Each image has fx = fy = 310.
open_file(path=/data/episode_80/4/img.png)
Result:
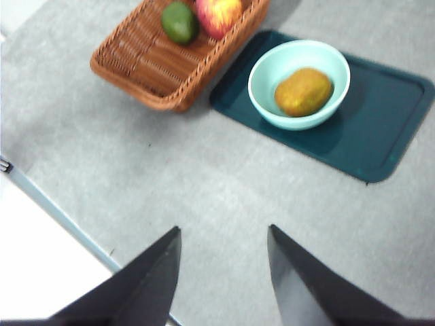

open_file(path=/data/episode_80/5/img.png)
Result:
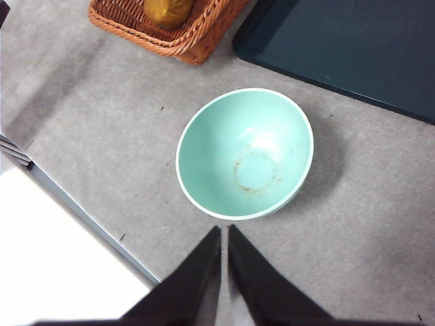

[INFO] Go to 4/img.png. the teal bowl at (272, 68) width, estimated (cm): 12.1
